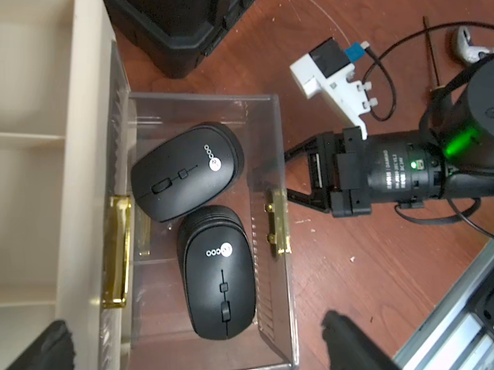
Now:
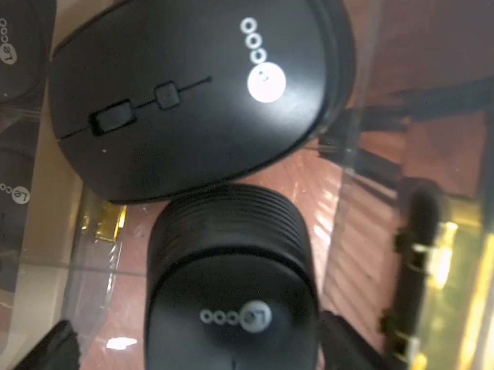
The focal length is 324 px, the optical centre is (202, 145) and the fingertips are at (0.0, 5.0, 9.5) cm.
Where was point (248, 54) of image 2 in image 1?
[207, 156]
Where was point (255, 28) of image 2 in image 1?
[208, 147]
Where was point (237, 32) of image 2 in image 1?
[203, 149]
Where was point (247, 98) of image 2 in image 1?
[209, 170]
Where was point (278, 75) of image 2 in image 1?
[218, 161]
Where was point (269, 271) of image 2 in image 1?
[228, 231]
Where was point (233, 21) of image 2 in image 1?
[201, 146]
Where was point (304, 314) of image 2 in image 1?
[244, 245]
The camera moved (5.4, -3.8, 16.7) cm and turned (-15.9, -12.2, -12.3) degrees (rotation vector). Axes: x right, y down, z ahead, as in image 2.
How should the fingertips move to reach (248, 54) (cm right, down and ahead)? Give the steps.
In image 1: (207, 156)
Lens distortion: small
Without the rotation = (207, 156) rotated by (15.9, 12.2, 12.3) degrees = (286, 73)
Shift in x = 286 - 248 = 38 px
Pixels from centre = 286 - 202 = 84 px
Depth = (focal length * move right - pixels from centre * move ahead) / shift = (324 * 5.4 - 84 * 16.7) / 38 = (1749.6 - 1402.8) / 38 = 346.8 / 38 = 9.1 cm
Right of the camera ≈ 1.3 cm
Down from the camera ≈ -2.4 cm
Offset = (right, down, depth) - fingertips = (1.3, -2.4, 9.1) - (0.0, 5.0, 9.5) = (1.3, -7.4, -0.4) cm
Would the fingertips close on that exact spot? no
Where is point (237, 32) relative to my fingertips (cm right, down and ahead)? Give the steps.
In image 1: (203, 149)
Lens distortion: small
Without the rotation = (203, 149) rotated by (15.9, 12.2, 12.3) degrees = (283, 64)
Shift in x = 283 - 237 = 46 px
Pixels from centre = 283 - 202 = 81 px
Depth = (focal length * move right - pixels from centre * move ahead) / shift = (324 * 5.4 - 81 * 16.7) / 46 = (1749.6 - 1352.7) / 46 = 396.9 / 46 = 8.6 cm
Right of the camera ≈ 0.9 cm
Down from the camera ≈ -2.8 cm
Offset = (right, down, depth) - fingertips = (0.9, -2.8, 8.6) - (0.0, 5.0, 9.5) = (0.9, -7.8, -0.9) cm
Would the fingertips close on that exact spot? no
